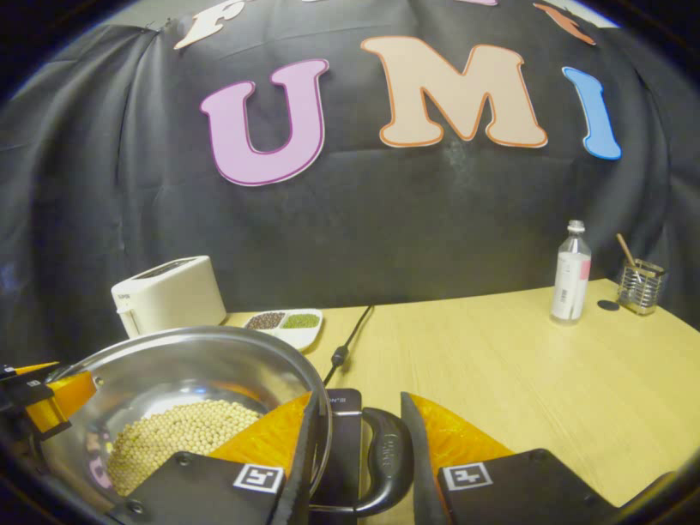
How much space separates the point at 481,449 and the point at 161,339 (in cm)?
28.5

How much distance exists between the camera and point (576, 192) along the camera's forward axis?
0.45 meters

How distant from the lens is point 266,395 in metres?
0.20

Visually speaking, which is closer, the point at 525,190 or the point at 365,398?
the point at 365,398

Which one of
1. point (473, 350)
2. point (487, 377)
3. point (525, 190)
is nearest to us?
point (487, 377)

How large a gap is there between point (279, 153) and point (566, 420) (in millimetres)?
657

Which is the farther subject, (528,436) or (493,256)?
(493,256)

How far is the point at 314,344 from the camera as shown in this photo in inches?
17.32

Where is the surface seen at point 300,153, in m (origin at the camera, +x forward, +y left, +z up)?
(0.492, 0.096, 0.240)

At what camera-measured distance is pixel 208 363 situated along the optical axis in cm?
22.3

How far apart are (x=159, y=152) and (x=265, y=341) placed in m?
0.60

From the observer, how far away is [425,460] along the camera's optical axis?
0.222 ft

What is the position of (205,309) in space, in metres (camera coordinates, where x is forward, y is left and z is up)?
(0.483, 0.287, -0.100)

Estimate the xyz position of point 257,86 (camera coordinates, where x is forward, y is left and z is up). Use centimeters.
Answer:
(44.3, 19.6, 42.7)

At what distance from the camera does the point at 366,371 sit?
35.5cm

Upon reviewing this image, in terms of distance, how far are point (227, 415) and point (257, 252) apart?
413mm

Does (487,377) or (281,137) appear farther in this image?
(281,137)

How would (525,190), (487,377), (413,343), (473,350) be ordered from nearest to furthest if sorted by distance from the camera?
(487,377), (473,350), (413,343), (525,190)

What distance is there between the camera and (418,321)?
49.0 centimetres

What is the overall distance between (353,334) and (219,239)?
0.37 metres

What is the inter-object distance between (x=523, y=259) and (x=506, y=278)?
6.3cm

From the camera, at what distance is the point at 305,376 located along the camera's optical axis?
16.5cm

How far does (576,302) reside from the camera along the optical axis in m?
0.35
